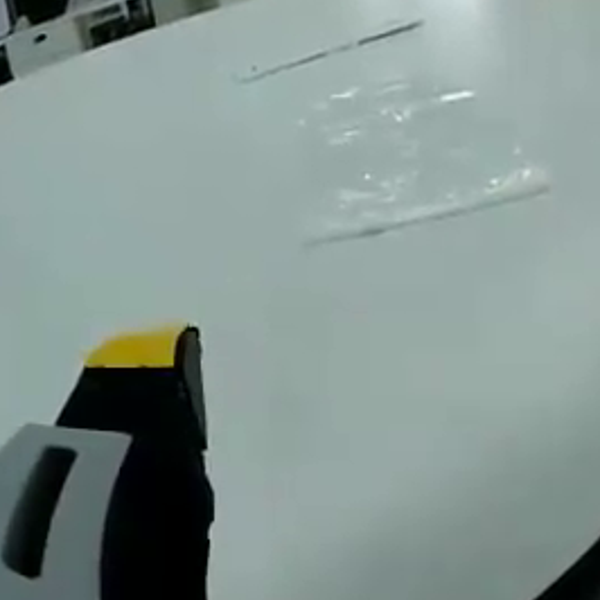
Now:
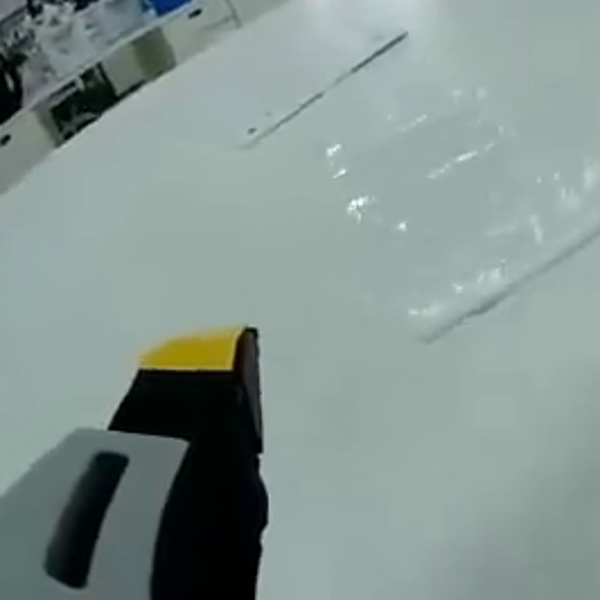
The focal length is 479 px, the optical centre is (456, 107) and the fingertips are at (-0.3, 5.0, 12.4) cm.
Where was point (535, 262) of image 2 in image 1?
[428, 211]
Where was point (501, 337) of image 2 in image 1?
[377, 260]
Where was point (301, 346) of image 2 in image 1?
[224, 250]
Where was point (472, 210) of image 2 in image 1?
[405, 167]
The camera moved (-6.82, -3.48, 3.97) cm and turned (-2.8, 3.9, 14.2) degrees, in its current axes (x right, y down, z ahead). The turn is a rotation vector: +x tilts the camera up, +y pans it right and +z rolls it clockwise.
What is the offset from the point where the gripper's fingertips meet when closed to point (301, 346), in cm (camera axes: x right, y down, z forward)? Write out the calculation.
Match in image 1: (224, 250)
Lens distortion: too large to triangulate
Depth ≈ 26.3 cm
Right of the camera ≈ -9.8 cm
Down from the camera ≈ 15.1 cm
From the fingertips = (right, down, depth) - fingertips = (-9.8, 15.1, 26.3) - (-0.3, 5.0, 12.4) = (-9.5, 10.1, 13.9) cm
Is that point where the fingertips would close? no
